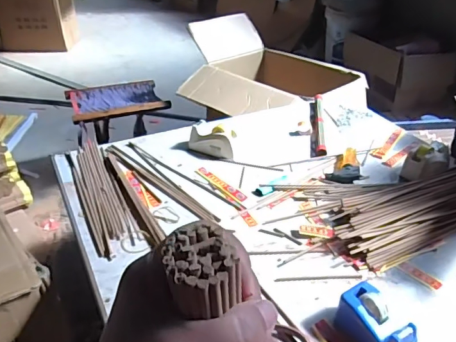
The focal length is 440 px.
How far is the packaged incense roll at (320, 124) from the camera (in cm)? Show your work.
Edge pixels: (319, 94), (321, 155)
Real size ≈ 15.0 cm
Size in the image = √((321 - 319)² + (155 - 94)²) = 61 px
Distance from the camera = focal length · real size / size in the image = 440 · 15.0 / 61 = 108.2 cm
